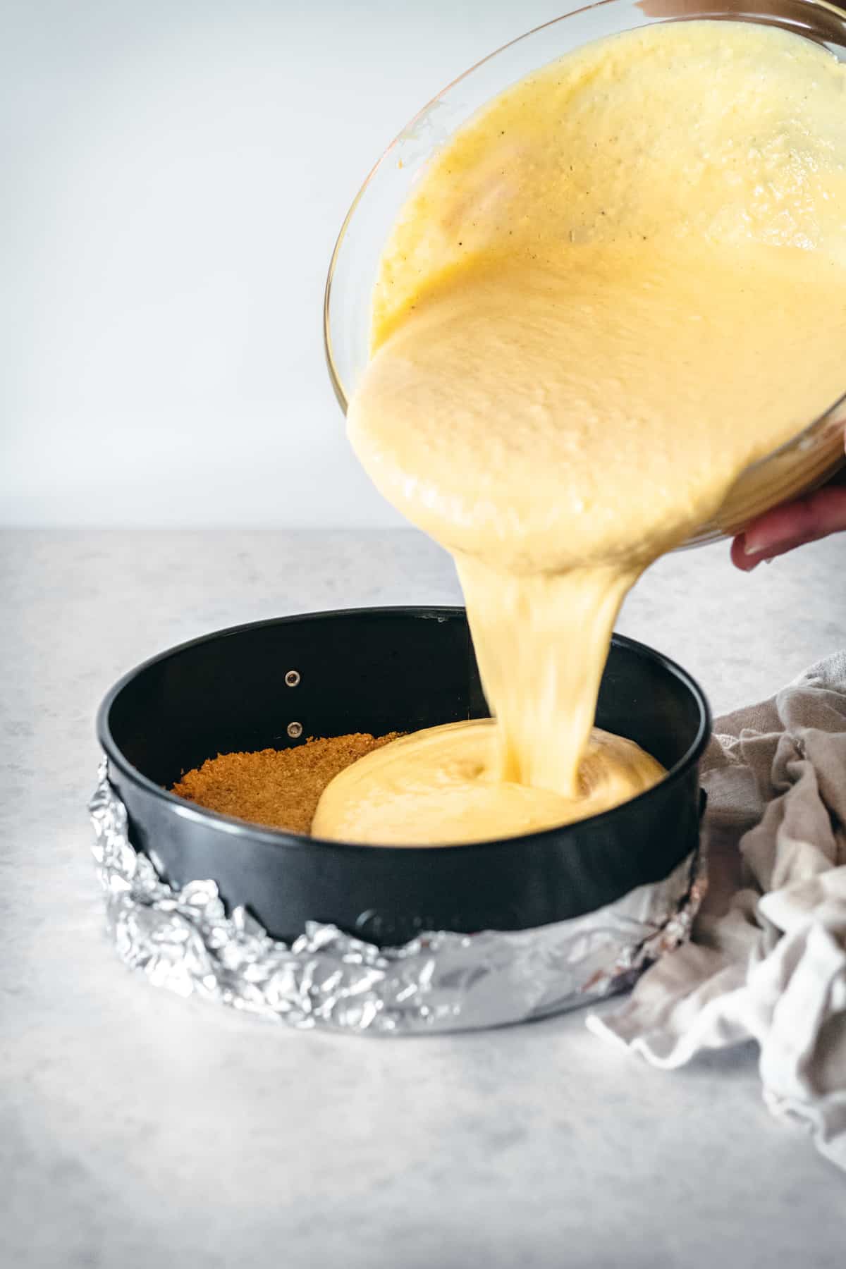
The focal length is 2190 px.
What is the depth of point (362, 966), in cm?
84.0
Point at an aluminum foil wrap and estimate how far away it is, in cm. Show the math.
Position in the image: (368, 971)
Edges: (109, 930), (682, 940)
Apparent size = √((682 − 109)² + (940 − 930)²) = 573 px
Physical size ≈ 22.5 cm
Distance from the camera = focal length × physical size / apparent size = 2190 × 22.5 / 573 = 86.0 cm
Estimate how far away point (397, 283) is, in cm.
96.2
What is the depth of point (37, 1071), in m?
0.85
